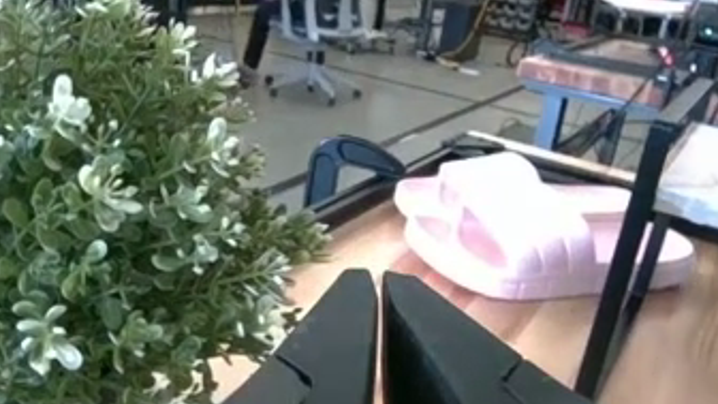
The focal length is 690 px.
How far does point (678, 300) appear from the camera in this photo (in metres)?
0.59

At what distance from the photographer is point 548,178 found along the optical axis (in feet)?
2.67

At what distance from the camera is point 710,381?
0.47 metres

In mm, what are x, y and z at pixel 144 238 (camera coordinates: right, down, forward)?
(-68, 11, 215)

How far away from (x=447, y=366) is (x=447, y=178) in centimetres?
57.2

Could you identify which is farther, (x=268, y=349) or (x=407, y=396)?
(x=268, y=349)

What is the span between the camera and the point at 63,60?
21.3 cm

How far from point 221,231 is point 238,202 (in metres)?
0.05

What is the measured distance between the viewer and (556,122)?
1.91 meters

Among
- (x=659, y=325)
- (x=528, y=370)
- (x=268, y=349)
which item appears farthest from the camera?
(x=659, y=325)

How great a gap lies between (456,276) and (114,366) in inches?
15.07

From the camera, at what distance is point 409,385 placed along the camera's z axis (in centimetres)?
8.4

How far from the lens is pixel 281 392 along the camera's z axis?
68 mm

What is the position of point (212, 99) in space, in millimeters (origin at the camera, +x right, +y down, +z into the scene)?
(-48, -34, 225)

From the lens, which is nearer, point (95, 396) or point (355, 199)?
point (95, 396)

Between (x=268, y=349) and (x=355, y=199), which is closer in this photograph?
(x=268, y=349)

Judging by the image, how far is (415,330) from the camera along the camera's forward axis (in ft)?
0.28

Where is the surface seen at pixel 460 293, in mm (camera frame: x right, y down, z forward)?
(78, 71, 542)

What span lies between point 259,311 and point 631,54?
2181 mm

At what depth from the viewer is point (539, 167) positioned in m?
0.86

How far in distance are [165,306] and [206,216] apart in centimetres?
3.9

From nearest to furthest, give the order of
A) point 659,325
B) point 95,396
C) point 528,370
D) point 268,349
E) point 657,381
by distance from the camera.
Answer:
1. point 528,370
2. point 95,396
3. point 268,349
4. point 657,381
5. point 659,325

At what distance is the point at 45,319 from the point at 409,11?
6039 mm
